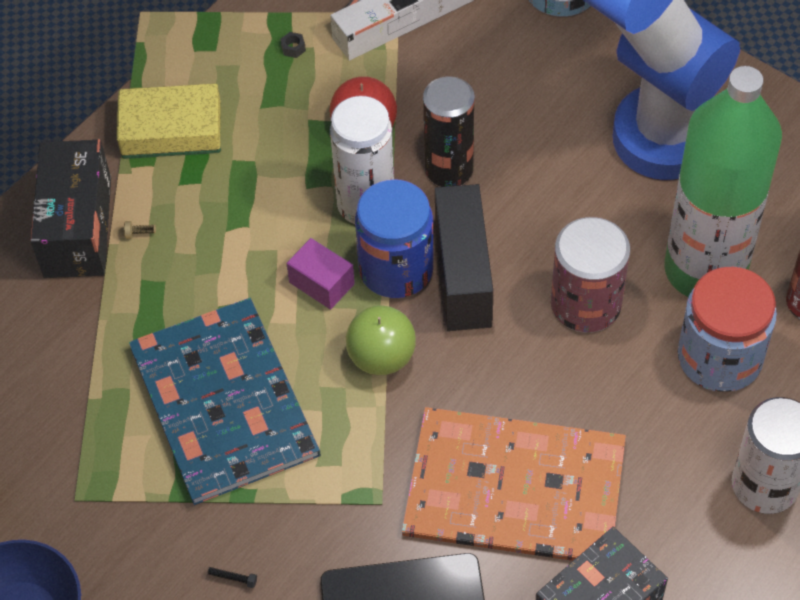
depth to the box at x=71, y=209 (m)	1.87
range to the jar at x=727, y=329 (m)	1.73
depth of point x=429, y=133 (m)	1.89
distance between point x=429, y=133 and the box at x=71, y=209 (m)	0.38
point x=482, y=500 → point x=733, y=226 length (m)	0.36
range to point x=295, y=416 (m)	1.80
